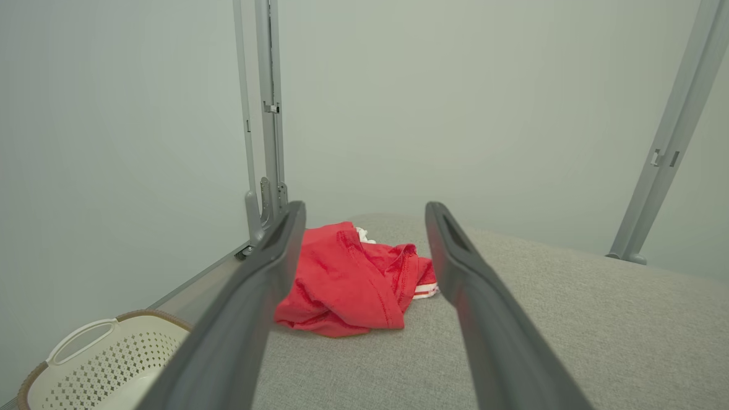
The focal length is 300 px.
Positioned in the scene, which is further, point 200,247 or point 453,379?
point 200,247

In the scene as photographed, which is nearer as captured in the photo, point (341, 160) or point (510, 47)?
point (510, 47)

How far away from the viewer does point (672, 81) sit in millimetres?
585

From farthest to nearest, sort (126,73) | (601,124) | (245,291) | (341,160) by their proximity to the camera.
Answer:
(341,160) > (601,124) > (126,73) > (245,291)

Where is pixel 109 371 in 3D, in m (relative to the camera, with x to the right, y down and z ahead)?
(-0.503, 0.331, 0.570)

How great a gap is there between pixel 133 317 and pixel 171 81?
488 millimetres

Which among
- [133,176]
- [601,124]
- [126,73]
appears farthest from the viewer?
[601,124]

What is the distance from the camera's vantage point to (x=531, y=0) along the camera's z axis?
2.032 feet

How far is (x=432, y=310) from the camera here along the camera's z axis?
1.160 feet

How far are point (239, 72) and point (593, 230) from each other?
38.60 inches

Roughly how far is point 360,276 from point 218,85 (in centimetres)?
64.5

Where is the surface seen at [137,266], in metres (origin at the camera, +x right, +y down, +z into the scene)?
(-0.497, 0.135, 0.640)

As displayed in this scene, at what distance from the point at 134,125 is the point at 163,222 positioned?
226 millimetres

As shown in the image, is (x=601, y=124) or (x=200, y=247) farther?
(x=200, y=247)

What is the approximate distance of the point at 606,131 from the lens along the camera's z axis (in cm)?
65.7

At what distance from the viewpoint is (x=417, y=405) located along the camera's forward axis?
10.33 inches

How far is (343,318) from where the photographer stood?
0.306 m

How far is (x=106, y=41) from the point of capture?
474 millimetres

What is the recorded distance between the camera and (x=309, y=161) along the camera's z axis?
967mm

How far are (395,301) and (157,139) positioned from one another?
1.962 ft

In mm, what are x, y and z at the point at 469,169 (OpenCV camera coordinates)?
(273, -95, 792)

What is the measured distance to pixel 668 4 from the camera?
543mm

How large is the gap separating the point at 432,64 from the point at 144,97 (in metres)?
0.636
